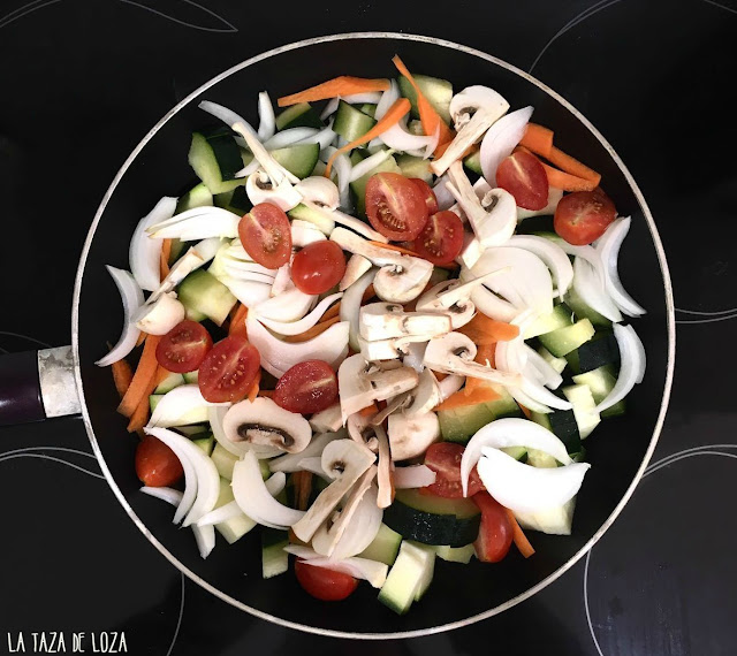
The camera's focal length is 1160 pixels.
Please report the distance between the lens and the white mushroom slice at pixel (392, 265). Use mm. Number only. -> 529
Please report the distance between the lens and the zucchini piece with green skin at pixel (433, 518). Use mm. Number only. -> 515
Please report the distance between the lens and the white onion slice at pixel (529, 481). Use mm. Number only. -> 517
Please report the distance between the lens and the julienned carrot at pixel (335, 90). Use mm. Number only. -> 534
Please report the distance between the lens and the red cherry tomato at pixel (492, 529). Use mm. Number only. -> 520
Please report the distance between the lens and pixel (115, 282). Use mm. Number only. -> 528
